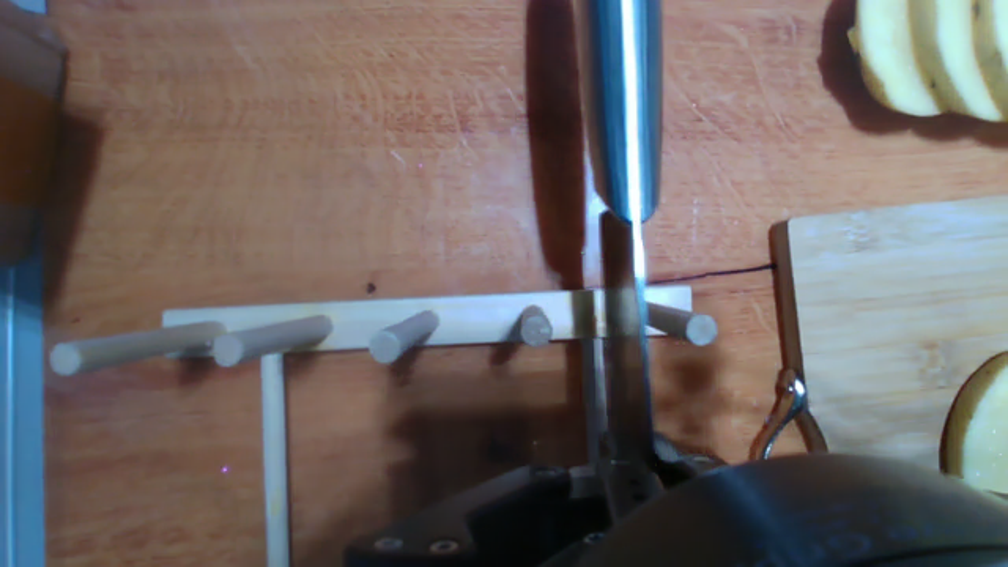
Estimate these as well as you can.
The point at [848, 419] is 17 mm above the table.
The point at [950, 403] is 17 mm above the table.
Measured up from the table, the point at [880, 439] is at 18 mm.
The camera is 302 mm above the table.
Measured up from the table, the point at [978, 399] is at 26 mm.
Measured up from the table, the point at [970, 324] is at 17 mm.
